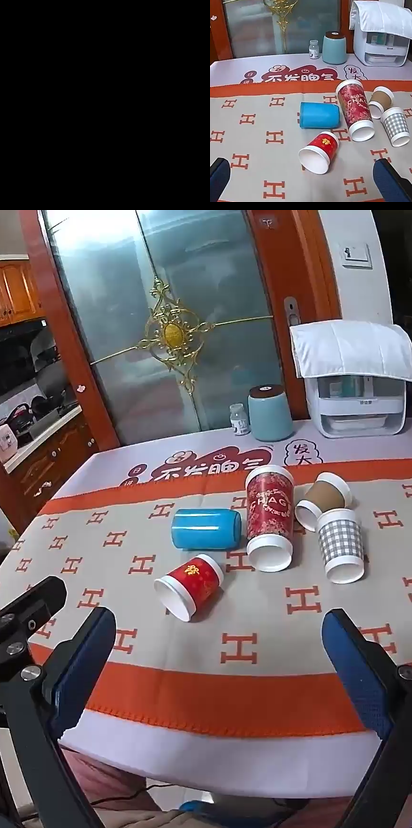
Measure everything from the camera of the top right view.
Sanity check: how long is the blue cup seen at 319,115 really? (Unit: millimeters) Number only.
106
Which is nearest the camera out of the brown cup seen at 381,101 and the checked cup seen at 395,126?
checked cup
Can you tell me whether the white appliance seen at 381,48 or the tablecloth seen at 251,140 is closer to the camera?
tablecloth
